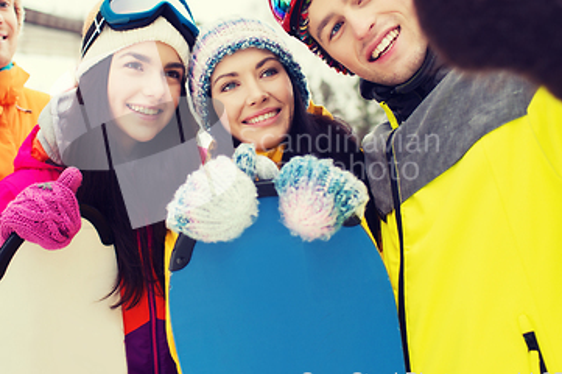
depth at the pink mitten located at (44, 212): 0.597 m
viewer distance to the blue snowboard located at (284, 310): 0.596 m
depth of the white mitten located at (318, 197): 0.550 m
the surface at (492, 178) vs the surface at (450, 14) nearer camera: The surface at (450, 14)
